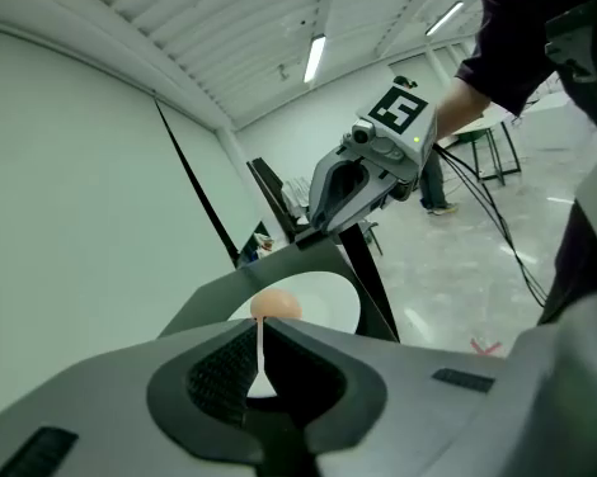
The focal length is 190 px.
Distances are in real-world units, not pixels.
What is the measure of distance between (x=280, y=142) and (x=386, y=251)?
3174 mm

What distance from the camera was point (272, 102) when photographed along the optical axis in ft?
11.63

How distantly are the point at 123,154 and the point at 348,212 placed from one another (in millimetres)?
1204

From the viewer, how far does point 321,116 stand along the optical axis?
12.525ft

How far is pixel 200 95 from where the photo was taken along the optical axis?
1949 millimetres

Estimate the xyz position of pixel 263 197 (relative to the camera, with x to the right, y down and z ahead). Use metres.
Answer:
(-0.625, -0.755, 3.397)

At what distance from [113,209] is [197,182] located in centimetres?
100.7

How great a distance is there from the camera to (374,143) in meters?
0.22

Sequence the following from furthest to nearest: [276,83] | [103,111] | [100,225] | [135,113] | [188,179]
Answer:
[276,83] > [188,179] > [135,113] > [103,111] > [100,225]

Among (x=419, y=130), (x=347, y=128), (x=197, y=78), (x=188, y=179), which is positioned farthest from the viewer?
(x=347, y=128)

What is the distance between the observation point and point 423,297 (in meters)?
1.38

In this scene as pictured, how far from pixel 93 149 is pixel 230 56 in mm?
2197

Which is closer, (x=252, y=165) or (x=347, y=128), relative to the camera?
(x=252, y=165)

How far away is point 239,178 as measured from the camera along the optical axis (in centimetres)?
317.8

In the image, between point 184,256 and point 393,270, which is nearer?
point 184,256

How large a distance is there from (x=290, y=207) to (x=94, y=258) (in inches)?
117.35

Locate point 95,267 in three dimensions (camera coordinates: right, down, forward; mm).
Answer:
(-671, 113, 429)

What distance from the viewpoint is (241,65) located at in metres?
1.98

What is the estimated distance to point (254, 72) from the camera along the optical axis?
91.40 inches

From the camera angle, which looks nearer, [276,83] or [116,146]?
[116,146]

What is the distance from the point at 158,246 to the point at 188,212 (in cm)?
51.7

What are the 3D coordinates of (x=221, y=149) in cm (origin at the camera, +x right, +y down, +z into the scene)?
(-128.3, -155.0, 290.3)

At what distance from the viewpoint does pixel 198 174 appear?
1.58 meters
